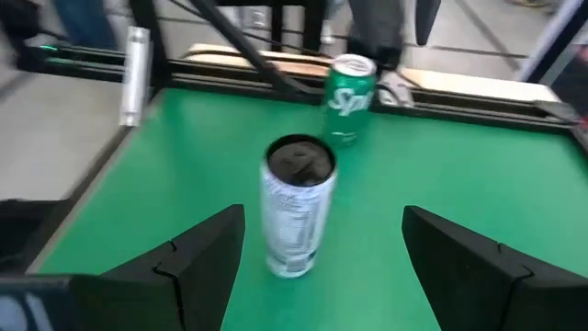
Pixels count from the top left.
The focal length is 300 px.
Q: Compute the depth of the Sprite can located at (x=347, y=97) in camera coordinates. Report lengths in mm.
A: 384
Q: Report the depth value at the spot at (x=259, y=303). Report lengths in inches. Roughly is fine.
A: 12
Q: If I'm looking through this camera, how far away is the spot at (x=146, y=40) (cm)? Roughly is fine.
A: 46
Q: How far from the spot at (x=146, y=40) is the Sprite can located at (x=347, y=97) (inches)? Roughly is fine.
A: 13
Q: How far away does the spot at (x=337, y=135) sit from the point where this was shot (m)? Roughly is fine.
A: 0.44
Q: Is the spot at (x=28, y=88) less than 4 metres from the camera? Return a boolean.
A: true
